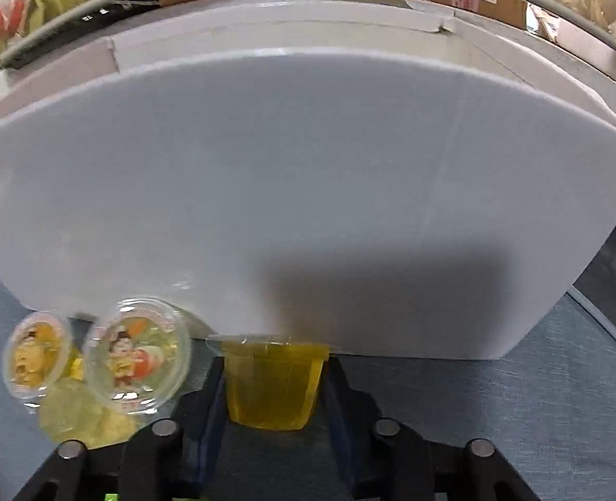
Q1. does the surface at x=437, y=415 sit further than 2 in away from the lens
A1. yes

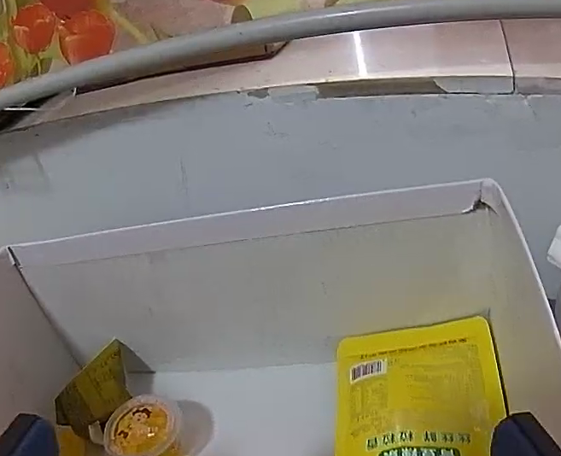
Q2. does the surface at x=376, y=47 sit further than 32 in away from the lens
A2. no

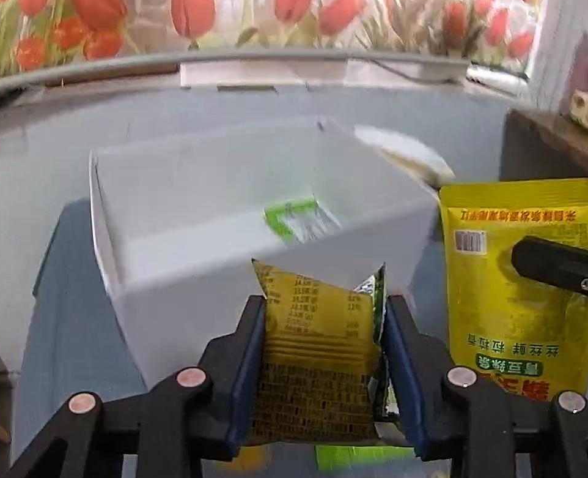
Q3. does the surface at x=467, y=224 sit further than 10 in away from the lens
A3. no

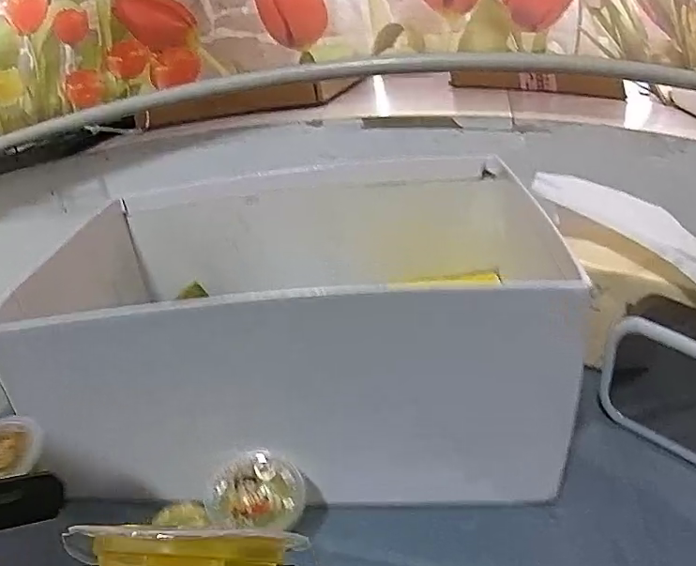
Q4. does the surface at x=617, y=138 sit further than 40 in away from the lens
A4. no

